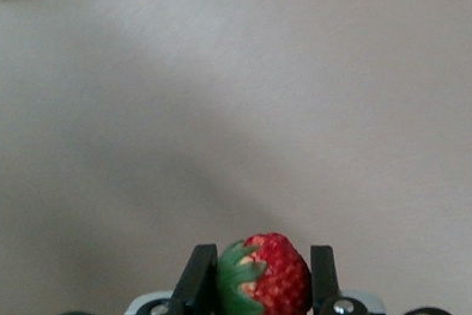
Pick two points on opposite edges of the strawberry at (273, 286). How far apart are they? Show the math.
True size ≈ 2.8 cm
Endpoints: (217, 286), (310, 286)
Size in the image = 310 - 217 = 93 px
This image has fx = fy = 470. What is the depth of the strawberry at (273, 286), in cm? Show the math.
Depth = focal length × true size / size in the image = 470 × 2.8 / 93 = 14.2 cm
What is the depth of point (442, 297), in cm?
24.1
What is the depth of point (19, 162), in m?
0.289
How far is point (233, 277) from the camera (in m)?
0.135
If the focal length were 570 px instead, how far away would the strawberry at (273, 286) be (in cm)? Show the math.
Depth = focal length × true size / size in the image = 570 × 2.8 / 93 = 17.2 cm
